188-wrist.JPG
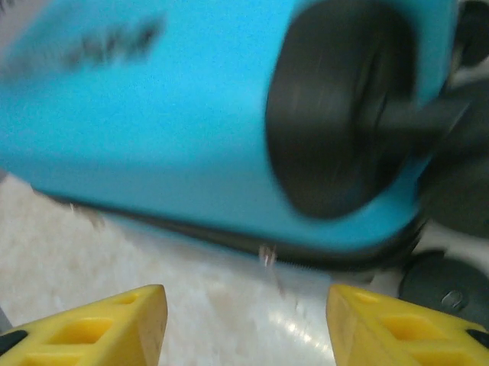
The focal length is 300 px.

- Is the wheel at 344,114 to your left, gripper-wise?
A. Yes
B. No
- B
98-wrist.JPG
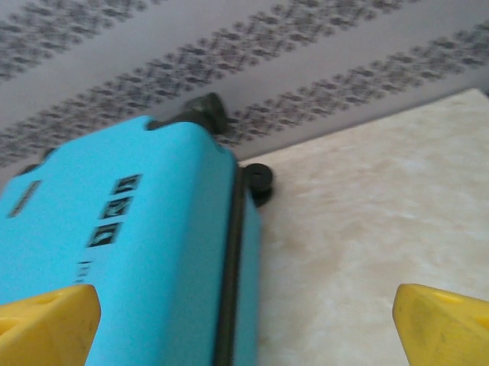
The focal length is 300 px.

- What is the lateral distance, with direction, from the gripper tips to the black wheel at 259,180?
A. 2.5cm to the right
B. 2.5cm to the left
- A
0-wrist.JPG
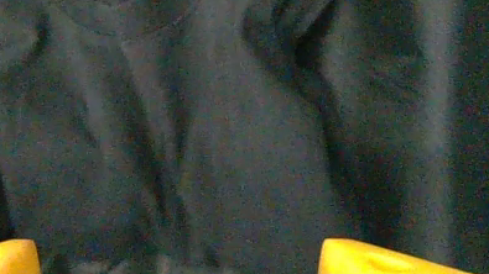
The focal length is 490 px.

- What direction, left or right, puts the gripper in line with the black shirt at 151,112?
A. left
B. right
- A
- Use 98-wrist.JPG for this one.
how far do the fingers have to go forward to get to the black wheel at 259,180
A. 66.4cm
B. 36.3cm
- B
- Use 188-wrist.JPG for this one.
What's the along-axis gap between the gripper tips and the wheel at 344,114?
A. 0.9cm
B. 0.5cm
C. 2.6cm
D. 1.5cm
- C
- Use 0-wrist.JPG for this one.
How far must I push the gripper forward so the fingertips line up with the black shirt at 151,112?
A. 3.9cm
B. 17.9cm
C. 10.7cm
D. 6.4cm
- B
